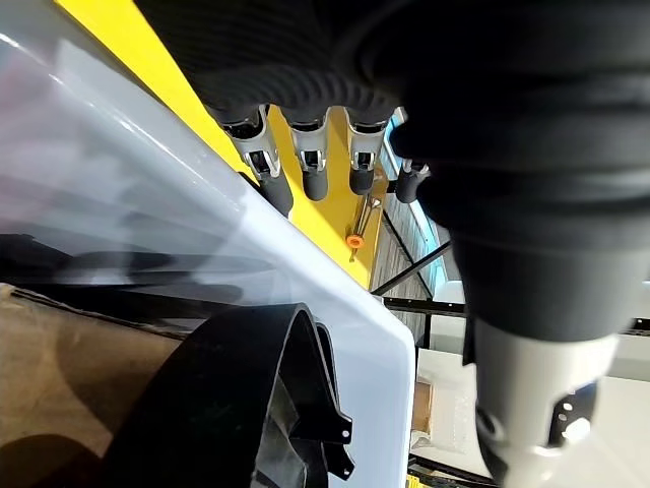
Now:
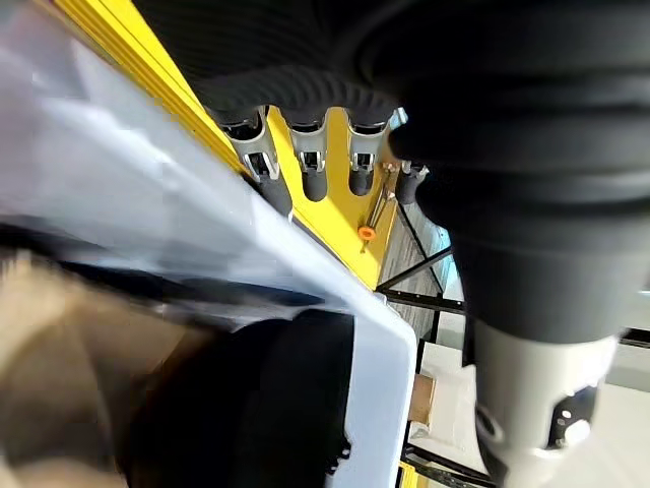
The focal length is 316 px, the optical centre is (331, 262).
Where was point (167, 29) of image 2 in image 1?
on the gripper
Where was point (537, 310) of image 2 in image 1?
on the gripper
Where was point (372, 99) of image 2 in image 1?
on the gripper
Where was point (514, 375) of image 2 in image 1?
on the gripper
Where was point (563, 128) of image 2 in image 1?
on the gripper
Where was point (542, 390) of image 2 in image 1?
on the gripper
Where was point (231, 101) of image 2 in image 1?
on the gripper
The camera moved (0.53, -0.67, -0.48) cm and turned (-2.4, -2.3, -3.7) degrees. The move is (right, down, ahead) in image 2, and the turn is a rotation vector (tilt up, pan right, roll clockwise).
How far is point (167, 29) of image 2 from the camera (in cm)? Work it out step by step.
In image 1: it moves with the camera, so can't triangulate
Depth by eye ≈ 6.9 cm
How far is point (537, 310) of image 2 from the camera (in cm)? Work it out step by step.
In image 1: it moves with the camera, so can't triangulate
Depth by eye ≈ 5.9 cm
